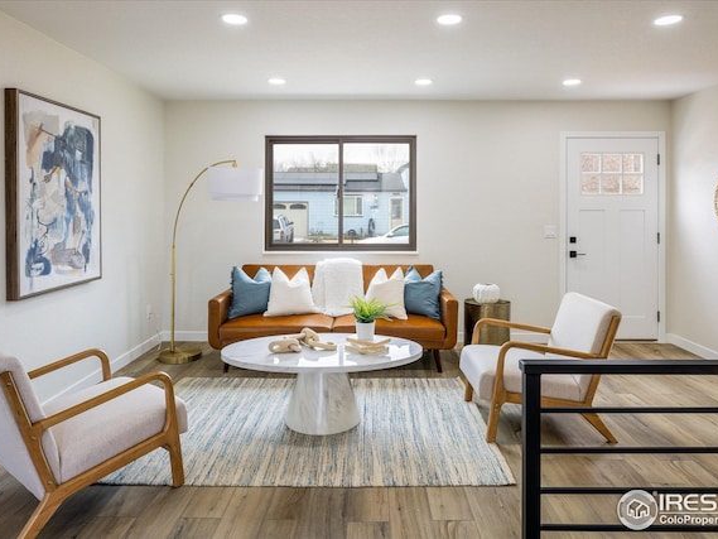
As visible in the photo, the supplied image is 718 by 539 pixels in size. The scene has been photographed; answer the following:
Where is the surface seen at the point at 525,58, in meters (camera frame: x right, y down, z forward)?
(1.20, -1.52, 4.15)

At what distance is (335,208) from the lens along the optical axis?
5790 mm

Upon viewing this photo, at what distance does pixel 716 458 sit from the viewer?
114 inches

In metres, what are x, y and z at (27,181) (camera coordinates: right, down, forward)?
(-1.92, -0.51, 3.38)

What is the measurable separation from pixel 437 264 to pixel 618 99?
235 centimetres

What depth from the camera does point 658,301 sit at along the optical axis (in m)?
5.71

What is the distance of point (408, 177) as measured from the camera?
5.74m

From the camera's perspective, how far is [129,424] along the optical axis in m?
2.42

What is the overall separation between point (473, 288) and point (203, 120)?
3085 millimetres

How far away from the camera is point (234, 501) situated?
2.52 m

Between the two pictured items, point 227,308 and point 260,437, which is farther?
point 227,308

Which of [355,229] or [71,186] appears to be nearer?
[71,186]

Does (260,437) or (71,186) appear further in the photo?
(71,186)

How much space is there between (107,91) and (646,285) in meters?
5.20

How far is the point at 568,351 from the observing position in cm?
303

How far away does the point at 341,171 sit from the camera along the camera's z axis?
5746 mm

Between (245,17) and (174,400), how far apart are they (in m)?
2.19

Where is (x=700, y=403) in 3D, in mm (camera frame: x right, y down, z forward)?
(2308, 903, 3855)

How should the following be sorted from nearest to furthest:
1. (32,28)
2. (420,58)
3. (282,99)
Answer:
(32,28) < (420,58) < (282,99)

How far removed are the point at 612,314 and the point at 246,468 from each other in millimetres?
2037

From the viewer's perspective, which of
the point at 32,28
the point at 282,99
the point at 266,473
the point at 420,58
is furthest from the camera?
the point at 282,99

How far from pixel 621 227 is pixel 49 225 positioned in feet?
16.3

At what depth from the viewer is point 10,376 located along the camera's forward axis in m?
2.01
